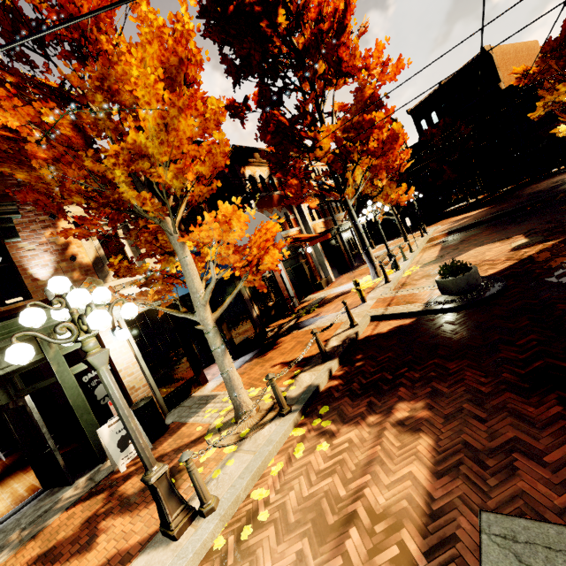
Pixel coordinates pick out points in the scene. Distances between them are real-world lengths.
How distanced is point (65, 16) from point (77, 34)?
0.74ft

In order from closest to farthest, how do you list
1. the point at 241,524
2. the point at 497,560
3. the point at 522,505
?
1. the point at 497,560
2. the point at 522,505
3. the point at 241,524

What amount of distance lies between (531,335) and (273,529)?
16.6 ft

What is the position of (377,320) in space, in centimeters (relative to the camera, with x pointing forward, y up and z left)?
(874, -116, -291)

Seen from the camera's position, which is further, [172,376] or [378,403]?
[172,376]

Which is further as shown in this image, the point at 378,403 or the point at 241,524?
the point at 378,403

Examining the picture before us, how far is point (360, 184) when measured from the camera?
12953 mm

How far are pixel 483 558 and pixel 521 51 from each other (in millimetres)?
47605

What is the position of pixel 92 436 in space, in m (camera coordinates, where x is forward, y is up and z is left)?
(6.57, -3.56, 4.42)

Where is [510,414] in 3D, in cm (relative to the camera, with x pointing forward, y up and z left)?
(355, -165, -285)

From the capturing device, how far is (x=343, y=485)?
3.56m

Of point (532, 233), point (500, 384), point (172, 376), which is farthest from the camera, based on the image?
point (532, 233)

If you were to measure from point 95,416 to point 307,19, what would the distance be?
20095 mm

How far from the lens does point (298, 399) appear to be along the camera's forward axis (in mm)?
5812

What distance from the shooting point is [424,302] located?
810 centimetres

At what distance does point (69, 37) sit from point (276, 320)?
12.0m

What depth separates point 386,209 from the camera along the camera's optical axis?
13.8 m

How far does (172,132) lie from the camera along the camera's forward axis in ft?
15.8

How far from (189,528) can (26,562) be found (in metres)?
3.22

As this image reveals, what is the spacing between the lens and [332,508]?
334cm

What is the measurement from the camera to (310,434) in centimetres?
479

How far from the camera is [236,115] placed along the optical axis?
1611 cm
